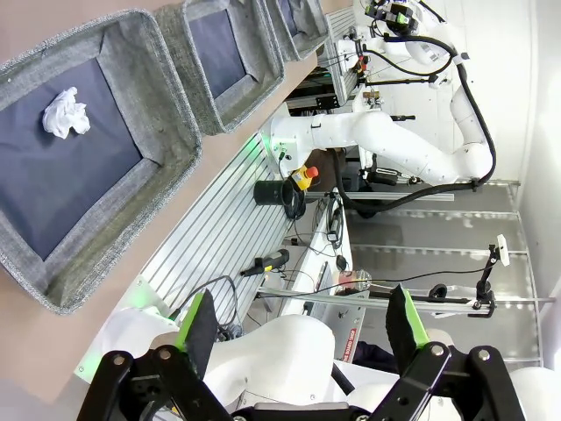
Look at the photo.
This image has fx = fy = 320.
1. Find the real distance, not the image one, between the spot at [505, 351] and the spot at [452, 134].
2.37 metres
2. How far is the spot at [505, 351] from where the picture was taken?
2.01 metres
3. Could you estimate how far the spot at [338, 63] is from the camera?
1.80 metres
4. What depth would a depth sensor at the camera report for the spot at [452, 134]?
3.21 metres
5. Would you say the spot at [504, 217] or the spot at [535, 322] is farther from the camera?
the spot at [504, 217]
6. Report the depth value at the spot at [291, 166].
1.10 metres
